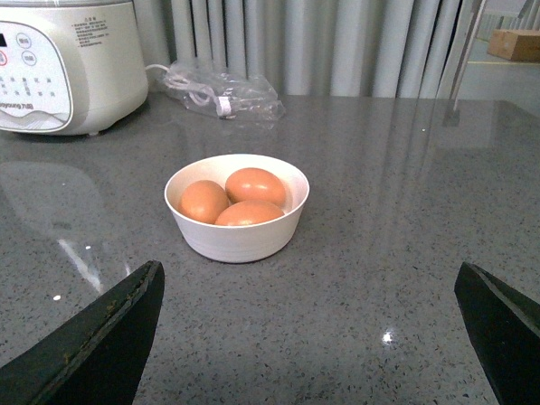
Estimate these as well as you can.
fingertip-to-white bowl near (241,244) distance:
0.163 m
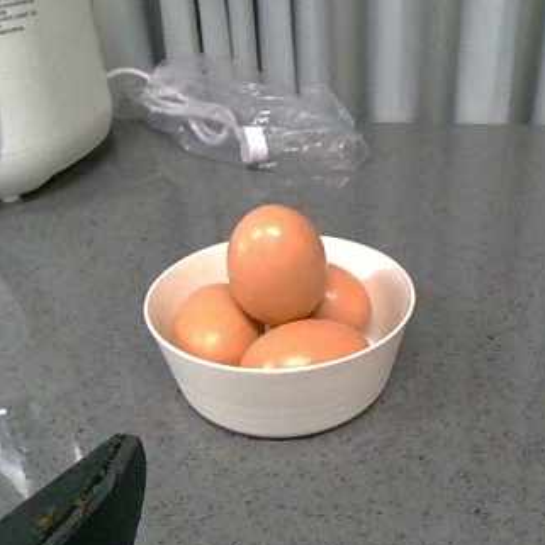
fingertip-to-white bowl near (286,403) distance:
0.165 m
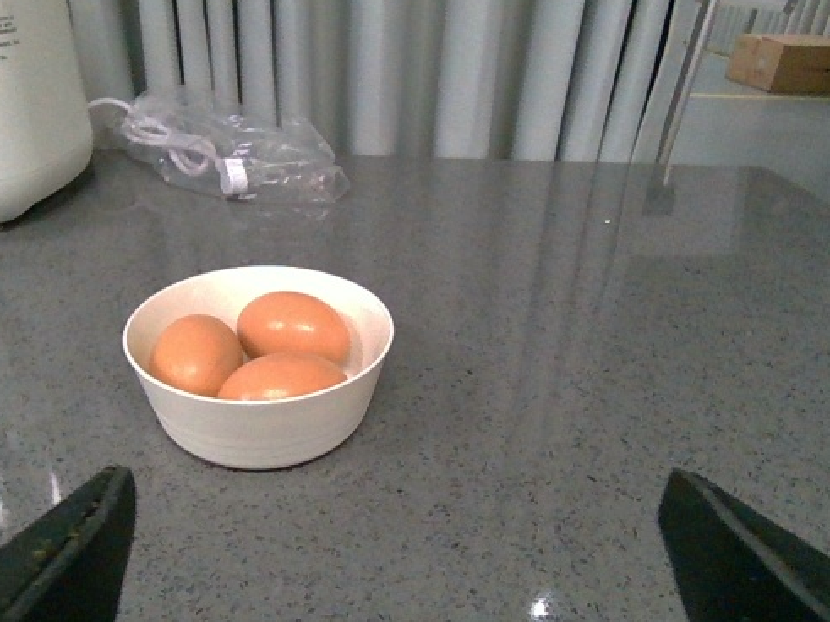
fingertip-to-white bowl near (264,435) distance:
0.163 m
